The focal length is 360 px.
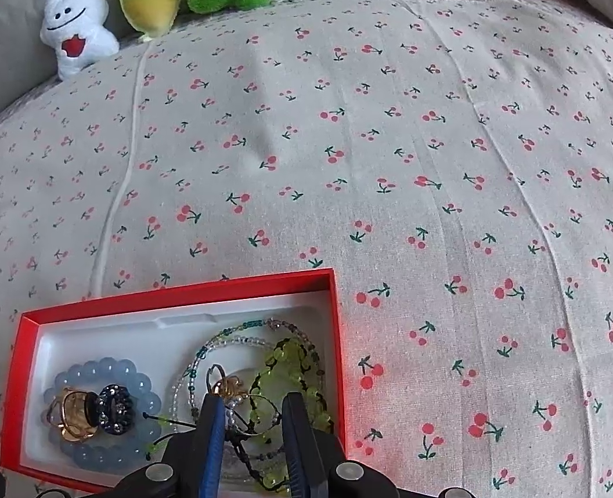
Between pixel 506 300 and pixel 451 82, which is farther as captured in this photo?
pixel 451 82

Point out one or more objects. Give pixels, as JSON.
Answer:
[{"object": "grey pillow", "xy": [20, 3]}]

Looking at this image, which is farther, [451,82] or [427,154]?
[451,82]

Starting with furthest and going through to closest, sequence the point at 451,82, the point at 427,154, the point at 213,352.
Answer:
1. the point at 451,82
2. the point at 427,154
3. the point at 213,352

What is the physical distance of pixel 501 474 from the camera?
0.126m

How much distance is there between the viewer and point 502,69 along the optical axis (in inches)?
10.52

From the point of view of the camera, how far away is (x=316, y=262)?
7.91 inches

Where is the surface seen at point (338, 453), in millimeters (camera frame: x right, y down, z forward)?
(10, 53, 84)

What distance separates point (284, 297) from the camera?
5.99 inches

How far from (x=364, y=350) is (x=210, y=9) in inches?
19.75

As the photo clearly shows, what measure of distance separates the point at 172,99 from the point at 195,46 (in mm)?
73

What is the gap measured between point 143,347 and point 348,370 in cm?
10.3

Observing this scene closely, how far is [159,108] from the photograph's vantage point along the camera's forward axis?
0.297 meters

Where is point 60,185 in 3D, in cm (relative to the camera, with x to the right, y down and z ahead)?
(-23.8, -7.5, 29.3)

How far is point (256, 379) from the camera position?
13.8 centimetres

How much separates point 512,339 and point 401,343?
63 millimetres

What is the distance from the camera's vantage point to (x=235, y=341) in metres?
0.150

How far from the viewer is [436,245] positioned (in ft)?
0.641
